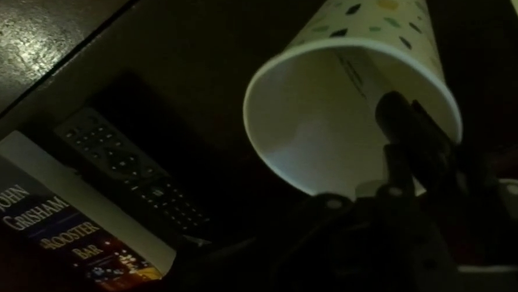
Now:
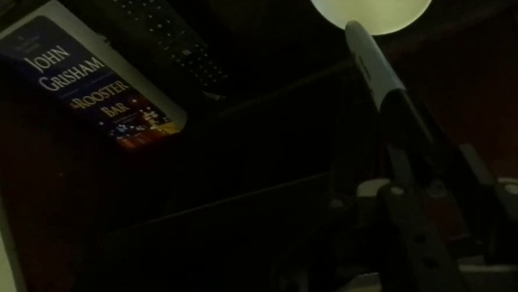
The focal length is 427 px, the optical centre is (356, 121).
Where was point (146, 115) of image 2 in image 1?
[123, 258]
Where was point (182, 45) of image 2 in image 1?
[151, 185]
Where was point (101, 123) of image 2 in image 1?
[76, 265]
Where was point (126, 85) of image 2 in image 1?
[95, 227]
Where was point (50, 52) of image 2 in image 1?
[9, 190]
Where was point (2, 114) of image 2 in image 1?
out of view
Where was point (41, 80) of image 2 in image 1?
[5, 219]
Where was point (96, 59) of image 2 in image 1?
[59, 199]
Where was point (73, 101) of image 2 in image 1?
[42, 241]
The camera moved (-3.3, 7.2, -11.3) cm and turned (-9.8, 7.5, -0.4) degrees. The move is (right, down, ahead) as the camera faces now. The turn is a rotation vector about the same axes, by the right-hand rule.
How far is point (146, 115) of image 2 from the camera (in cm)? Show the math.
Match in image 1: (123, 258)
Lens distortion: small
Corrected for the turn = (123, 258) rotated by (9.8, -7.5, 0.4) degrees = (55, 187)
Disparity in x = 55 - 146 = -91 px
Pixels from centre = 55 - 356 = -301 px
Depth = (focal length * move right - pixels from centre * move ahead) / disparity = (427 * (-3.3) - (-301) * (-11.3)) / (-91) = (-1409.1 - 3401.3) / (-91) = -4810.4 / (-91) = 52.9 cm
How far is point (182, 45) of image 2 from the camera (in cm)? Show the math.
Match in image 1: (151, 185)
Lens distortion: small
Corrected for the turn = (151, 185) rotated by (9.8, -7.5, 0.4) degrees = (80, 112)
Disparity in x = 80 - 182 = -102 px
Pixels from centre = 80 - 356 = -276 px
Depth = (focal length * move right - pixels from centre * move ahead) / disparity = (427 * (-3.3) - (-276) * (-11.3)) / (-102) = (-1409.1 - 3118.8) / (-102) = -4527.9 / (-102) = 44.4 cm
